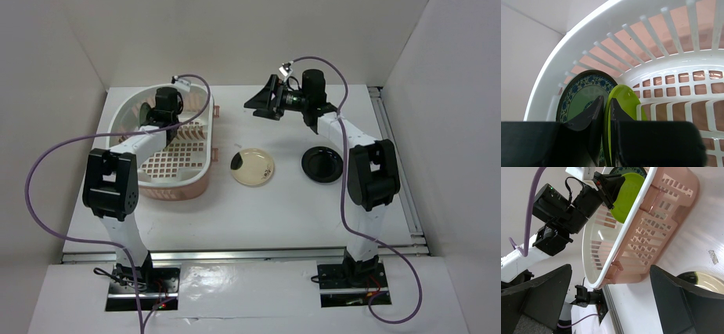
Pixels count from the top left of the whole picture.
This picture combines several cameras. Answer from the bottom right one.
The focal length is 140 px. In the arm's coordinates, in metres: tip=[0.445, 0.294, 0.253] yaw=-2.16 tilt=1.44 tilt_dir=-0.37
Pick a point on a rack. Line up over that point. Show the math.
Rack: pixel (668, 198)
Spot straight below the gripper: (718, 286)
Error right in the image ≈ 0.005 m (measured in the arm's xy plane; from this camera angle, the point appears left of the landing spot)
Error up in the image ≈ 0.165 m
Image right, in the arm's axes = (cos(yaw), sin(yaw)) = (cos(-2.16), sin(-2.16)) = (-0.556, -0.831)
Image up, in the arm's axes = (-sin(yaw), cos(yaw)) = (0.831, -0.556)
Move = error right × image right + error up × image up = 0.005 × (-0.556, -0.831) + 0.165 × (0.831, -0.556) = (0.134, -0.096) m
Target = tip + move = (0.445, 0.294) + (0.134, -0.096) = (0.579, 0.198) m
Length of the move = √(0.134² + (-0.096)²) = 0.165 m
Lined up before the move (within 0.02 m)? 0.165 ≥ 0.02, so no
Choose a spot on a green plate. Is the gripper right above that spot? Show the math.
Green plate: pixel (628, 193)
Spot straight below the gripper: (718, 286)
Error right in the image ≈ -0.111 m
Error up in the image ≈ 0.285 m
Image right, in the arm's axes = (cos(yaw), sin(yaw)) = (cos(-2.16), sin(-2.16)) = (-0.556, -0.831)
Image up, in the arm's axes = (-sin(yaw), cos(yaw)) = (0.831, -0.556)
Move = error right × image right + error up × image up = -0.111 × (-0.556, -0.831) + 0.285 × (0.831, -0.556) = (0.299, -0.066) m
Target = tip + move = (0.445, 0.294) + (0.299, -0.066) = (0.744, 0.228) m
Length of the move = √(0.299² + (-0.066)²) = 0.306 m
Lined up (within 0.02 m)? 0.306 ≥ 0.02, so no
